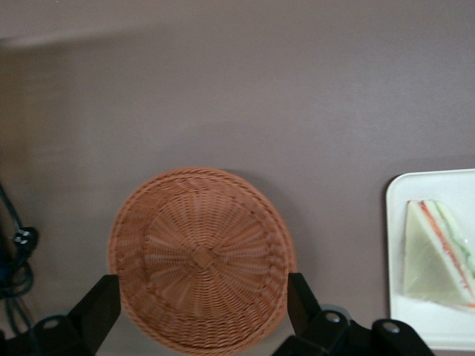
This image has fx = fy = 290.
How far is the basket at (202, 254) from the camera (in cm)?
44.7
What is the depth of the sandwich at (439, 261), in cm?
40.3
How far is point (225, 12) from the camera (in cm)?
44.6
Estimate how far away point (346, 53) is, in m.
0.42
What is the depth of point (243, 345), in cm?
42.4
